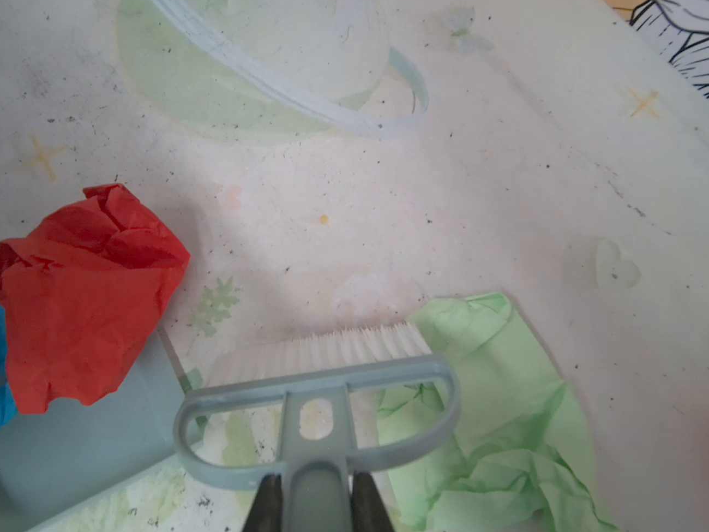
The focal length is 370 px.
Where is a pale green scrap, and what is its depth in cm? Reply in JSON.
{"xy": [500, 422], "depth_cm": 19.3}
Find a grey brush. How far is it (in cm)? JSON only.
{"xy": [314, 393], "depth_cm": 12.0}
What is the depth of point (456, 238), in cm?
23.8
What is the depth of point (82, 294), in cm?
15.8
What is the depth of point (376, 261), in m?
0.229
